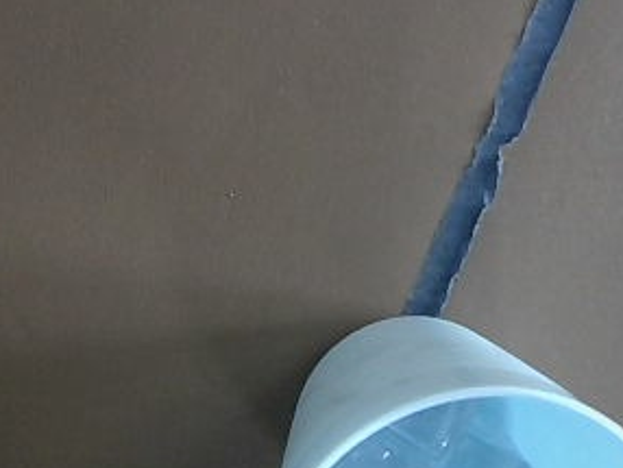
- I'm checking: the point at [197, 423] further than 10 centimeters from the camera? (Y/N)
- Y
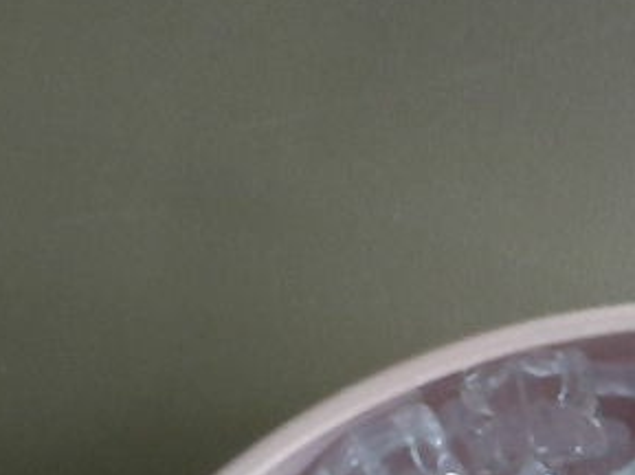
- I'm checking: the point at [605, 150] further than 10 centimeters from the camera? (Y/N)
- Y
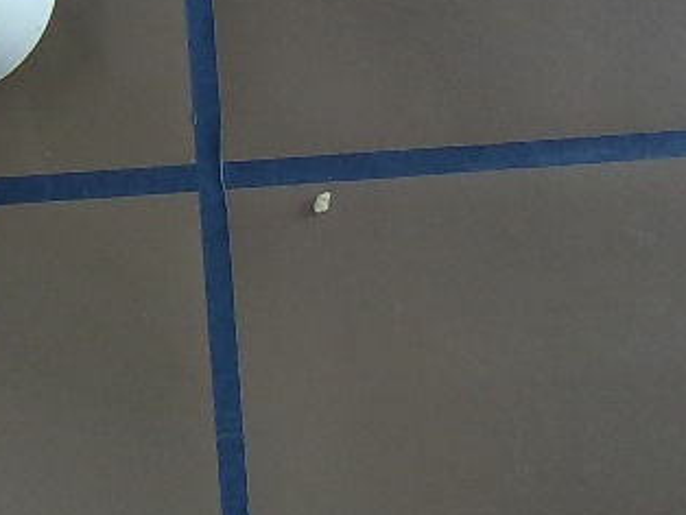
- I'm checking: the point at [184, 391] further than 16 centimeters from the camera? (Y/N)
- Y
